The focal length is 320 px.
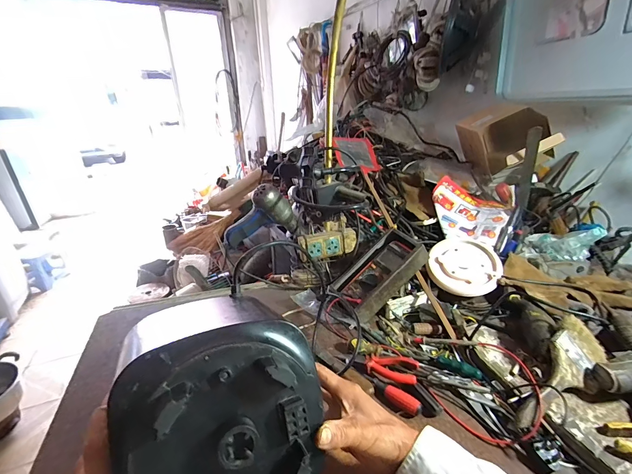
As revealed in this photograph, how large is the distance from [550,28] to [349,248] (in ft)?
2.74

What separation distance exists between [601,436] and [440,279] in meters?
0.35

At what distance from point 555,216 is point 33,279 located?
9.580 feet

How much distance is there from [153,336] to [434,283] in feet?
1.82

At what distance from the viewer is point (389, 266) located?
2.214 feet

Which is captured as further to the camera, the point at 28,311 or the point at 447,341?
the point at 28,311

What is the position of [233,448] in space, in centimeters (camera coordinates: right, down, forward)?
(-6.5, 16.8, 25.5)

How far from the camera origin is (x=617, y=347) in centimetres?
51.9

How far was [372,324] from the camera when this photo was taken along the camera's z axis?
66.5 centimetres

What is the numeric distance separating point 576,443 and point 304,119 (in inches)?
97.00

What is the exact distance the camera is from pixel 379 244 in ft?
2.45

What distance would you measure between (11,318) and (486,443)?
2.52 metres

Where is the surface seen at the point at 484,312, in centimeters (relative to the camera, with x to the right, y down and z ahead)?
(36.2, 16.2, 67.0)

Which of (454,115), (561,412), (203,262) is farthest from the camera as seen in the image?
(203,262)

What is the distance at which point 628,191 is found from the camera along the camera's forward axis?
3.017 feet

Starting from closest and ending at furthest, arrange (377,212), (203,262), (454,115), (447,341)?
(447,341) → (377,212) → (454,115) → (203,262)

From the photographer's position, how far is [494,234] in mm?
762

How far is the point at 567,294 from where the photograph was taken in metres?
0.60

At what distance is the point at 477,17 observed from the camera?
44.53 inches

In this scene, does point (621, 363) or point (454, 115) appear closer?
point (621, 363)

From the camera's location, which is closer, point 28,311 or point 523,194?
point 523,194

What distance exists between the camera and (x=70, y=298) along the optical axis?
2.21 meters

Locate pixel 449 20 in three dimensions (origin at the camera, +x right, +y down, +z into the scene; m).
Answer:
(0.434, -0.701, 1.039)
